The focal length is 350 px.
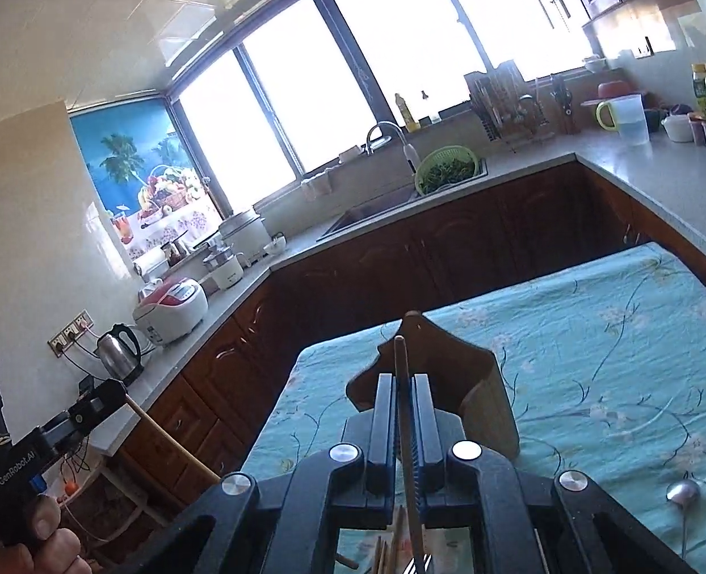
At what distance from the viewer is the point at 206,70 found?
1983mm

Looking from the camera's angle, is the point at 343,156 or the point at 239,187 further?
the point at 239,187

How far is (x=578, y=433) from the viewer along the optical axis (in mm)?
296

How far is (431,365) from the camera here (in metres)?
0.33

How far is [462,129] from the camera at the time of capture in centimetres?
155.6

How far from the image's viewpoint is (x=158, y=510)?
2.817 ft

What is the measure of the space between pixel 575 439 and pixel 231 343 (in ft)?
4.25

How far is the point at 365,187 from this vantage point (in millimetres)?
1891

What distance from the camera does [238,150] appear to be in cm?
223.0

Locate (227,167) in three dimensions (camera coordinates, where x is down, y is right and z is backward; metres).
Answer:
(-0.856, -0.922, -2.314)

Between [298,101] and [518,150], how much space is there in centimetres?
135.8

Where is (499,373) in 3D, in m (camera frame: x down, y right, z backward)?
(0.079, 0.131, -0.291)

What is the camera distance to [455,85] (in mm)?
1626

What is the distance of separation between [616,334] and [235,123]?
2.43 m

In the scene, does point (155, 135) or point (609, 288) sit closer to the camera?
point (609, 288)

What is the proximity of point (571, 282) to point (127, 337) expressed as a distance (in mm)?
1592

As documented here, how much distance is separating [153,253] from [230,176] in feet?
2.93

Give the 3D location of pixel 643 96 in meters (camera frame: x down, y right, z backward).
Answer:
(-0.894, 1.272, -0.987)

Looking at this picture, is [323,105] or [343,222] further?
[323,105]

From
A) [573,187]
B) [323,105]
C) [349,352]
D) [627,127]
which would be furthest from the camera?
[323,105]

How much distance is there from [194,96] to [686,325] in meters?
2.83

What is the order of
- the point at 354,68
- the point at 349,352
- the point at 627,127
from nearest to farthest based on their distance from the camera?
the point at 349,352 → the point at 627,127 → the point at 354,68

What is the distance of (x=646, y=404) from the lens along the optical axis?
0.26m
